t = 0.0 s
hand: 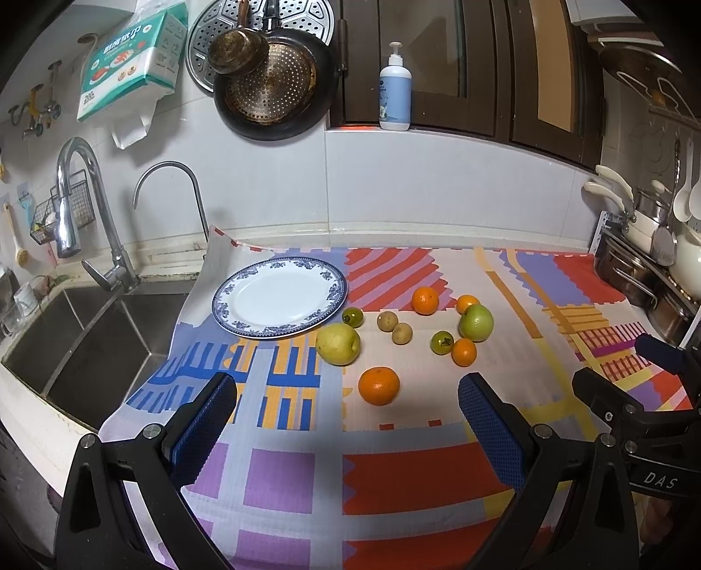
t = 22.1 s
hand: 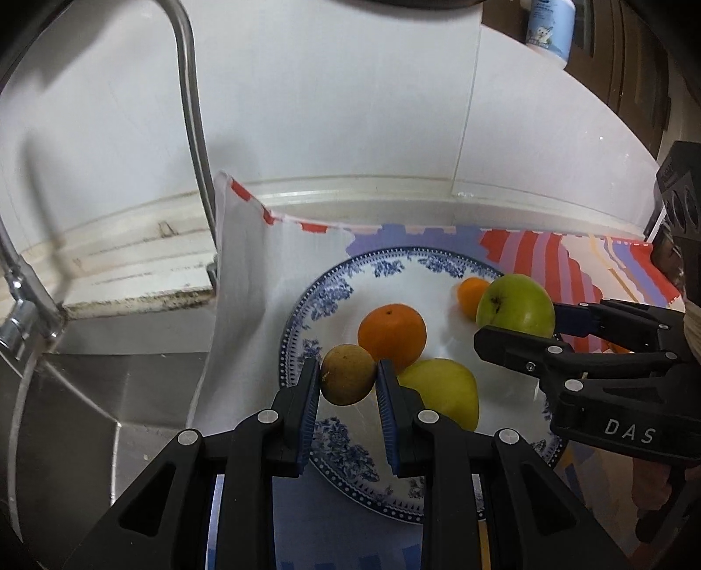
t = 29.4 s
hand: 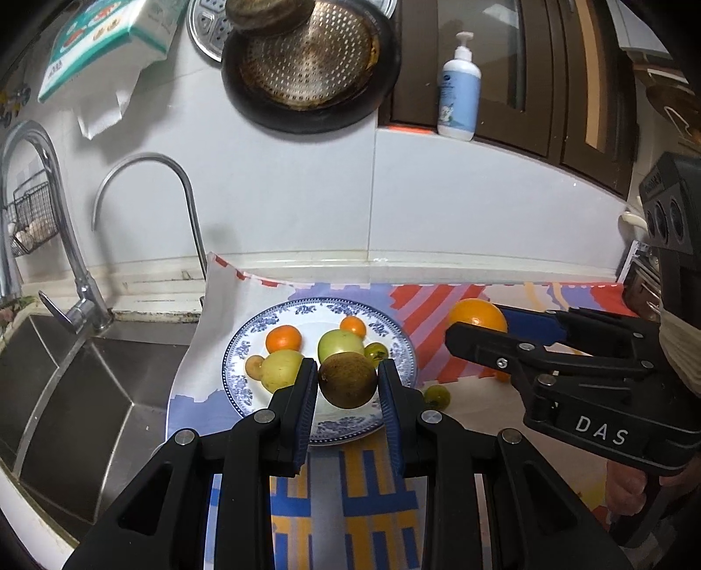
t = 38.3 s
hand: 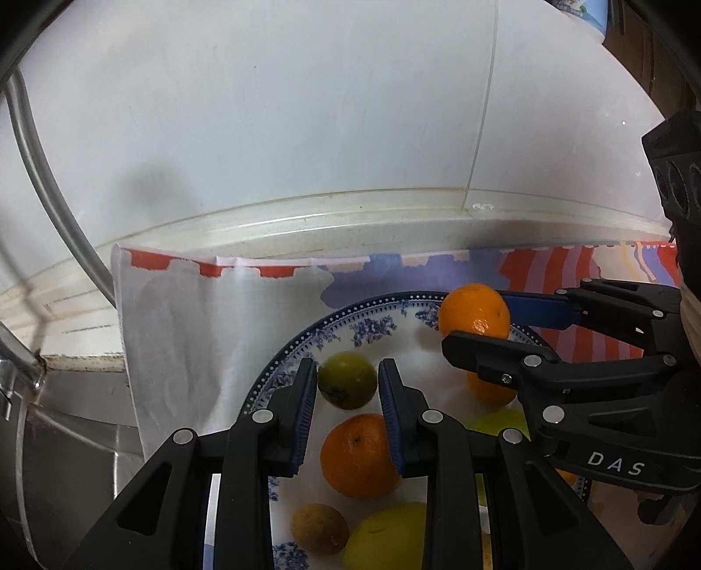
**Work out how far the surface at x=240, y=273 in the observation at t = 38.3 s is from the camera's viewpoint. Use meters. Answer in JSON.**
{"answer_m": 0.173}

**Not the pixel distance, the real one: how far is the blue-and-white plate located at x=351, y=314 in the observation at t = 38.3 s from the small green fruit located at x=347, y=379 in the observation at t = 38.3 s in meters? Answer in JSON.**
{"answer_m": 0.068}

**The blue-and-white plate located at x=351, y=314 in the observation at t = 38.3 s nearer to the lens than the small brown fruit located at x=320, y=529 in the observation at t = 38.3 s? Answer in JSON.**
{"answer": false}

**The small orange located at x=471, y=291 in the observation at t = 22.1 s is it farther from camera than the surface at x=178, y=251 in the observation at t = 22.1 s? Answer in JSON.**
{"answer": false}

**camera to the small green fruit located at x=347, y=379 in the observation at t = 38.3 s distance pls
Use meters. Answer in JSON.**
{"answer_m": 0.108}

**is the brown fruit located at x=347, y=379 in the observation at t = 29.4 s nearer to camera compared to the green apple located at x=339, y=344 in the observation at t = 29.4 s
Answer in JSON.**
{"answer": true}

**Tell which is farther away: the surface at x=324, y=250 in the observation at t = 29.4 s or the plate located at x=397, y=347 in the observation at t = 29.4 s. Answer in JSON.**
{"answer": "surface at x=324, y=250 in the observation at t = 29.4 s"}

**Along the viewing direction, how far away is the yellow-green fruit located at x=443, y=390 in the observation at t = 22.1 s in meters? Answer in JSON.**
{"answer_m": 0.111}

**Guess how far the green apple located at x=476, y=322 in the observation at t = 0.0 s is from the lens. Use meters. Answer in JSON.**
{"answer_m": 0.316}

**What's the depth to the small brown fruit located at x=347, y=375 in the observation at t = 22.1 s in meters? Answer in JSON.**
{"answer_m": 0.110}

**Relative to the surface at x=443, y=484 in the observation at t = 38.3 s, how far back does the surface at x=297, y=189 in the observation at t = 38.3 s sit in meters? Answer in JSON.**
{"answer_m": 0.123}

